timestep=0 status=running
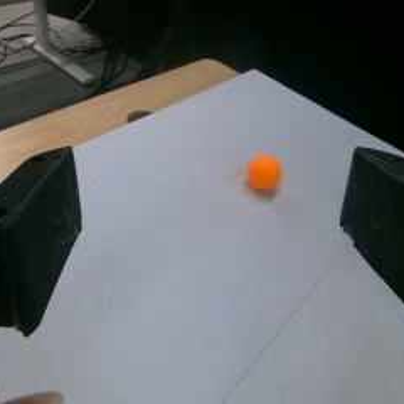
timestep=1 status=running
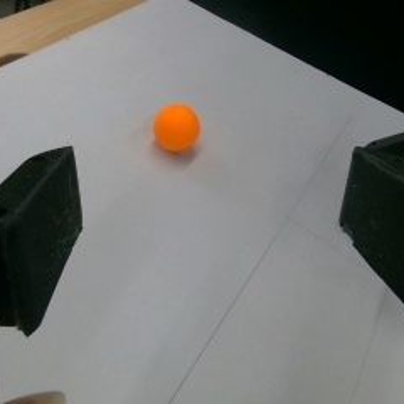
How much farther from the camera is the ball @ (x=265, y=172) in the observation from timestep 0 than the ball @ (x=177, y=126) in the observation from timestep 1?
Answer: 11.2 cm
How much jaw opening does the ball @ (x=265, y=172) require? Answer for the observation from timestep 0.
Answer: 4.0 cm
